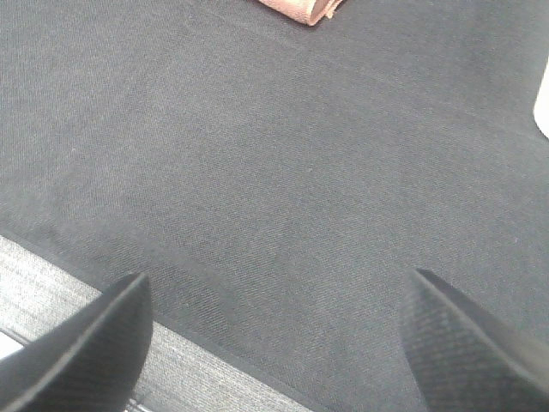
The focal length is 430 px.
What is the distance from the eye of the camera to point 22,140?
38.7 centimetres

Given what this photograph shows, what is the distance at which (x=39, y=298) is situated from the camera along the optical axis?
0.32 m

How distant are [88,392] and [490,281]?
33.2 centimetres

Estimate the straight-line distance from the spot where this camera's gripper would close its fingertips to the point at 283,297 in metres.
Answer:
0.22

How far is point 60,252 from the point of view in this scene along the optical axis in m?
0.34

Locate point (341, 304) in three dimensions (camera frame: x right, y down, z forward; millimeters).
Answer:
(52, 87, 331)

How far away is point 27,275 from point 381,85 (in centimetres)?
35.2

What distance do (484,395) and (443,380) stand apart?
1.8 cm

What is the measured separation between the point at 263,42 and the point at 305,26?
0.05 metres

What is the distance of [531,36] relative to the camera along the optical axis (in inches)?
18.09

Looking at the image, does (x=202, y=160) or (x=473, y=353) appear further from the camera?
(x=202, y=160)

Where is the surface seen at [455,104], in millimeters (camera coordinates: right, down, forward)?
(176, -84, 419)

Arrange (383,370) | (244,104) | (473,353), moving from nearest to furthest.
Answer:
(473,353)
(383,370)
(244,104)

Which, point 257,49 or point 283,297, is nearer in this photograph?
point 283,297

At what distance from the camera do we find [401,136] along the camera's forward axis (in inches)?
15.79

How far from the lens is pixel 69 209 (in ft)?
1.17

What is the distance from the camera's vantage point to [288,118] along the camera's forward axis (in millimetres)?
407

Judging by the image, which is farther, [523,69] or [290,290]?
[523,69]

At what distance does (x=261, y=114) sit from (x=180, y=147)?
0.08 m

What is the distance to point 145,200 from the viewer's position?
14.39 inches

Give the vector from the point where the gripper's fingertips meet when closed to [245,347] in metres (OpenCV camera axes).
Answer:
(-0.021, 0.082, 0.194)

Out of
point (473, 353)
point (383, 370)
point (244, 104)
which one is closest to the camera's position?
point (473, 353)

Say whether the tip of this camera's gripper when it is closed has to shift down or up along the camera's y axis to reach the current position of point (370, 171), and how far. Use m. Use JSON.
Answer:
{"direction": "up", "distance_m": 0.049}

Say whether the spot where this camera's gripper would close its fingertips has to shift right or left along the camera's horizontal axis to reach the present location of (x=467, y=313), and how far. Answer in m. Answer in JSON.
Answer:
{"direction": "right", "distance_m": 0.040}

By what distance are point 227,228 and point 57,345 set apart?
0.28 metres

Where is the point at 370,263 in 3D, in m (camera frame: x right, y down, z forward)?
(0.077, 0.059, 0.346)

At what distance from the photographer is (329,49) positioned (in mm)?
447
